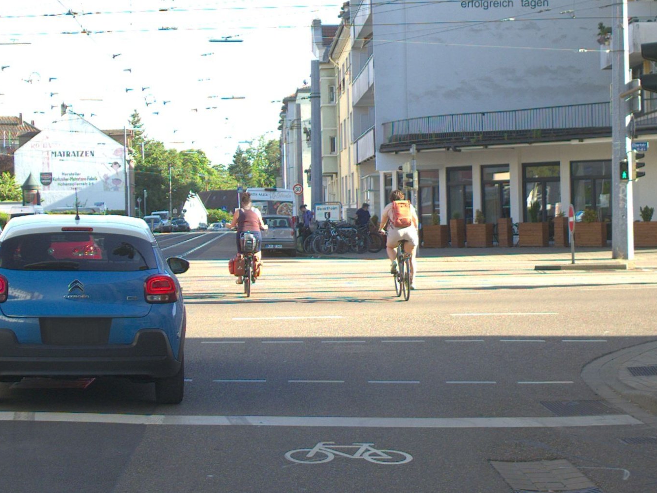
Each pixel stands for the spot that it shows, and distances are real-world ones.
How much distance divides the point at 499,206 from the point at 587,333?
4288cm

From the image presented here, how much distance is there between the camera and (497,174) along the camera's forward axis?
206 feet

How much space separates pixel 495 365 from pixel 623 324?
5.30 metres

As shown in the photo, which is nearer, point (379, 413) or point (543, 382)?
point (379, 413)

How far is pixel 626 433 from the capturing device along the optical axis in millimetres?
11842

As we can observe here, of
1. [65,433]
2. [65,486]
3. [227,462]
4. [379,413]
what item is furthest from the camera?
[379,413]

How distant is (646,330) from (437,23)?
147 ft

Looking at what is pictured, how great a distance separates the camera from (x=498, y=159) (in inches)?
2459

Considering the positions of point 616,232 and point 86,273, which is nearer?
point 86,273

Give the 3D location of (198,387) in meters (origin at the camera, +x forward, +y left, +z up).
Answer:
(14.55, 1.13, -1.22)

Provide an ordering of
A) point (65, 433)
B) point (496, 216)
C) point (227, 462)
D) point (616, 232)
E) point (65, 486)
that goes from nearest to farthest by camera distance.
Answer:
point (65, 486), point (227, 462), point (65, 433), point (616, 232), point (496, 216)

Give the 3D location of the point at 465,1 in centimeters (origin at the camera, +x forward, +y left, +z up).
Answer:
(6445, -530, 942)

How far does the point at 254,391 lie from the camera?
14.2m

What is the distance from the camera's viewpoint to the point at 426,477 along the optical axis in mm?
9989

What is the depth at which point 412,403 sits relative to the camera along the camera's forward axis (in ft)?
44.5

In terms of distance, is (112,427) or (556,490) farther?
(112,427)

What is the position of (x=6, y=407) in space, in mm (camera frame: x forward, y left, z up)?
(12775, 2483, -1232)

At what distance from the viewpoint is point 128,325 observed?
12.3m

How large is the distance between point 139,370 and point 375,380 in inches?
140

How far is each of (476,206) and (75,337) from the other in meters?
52.3

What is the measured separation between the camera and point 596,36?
213 feet

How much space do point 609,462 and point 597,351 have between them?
7475 millimetres

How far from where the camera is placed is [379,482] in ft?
32.5
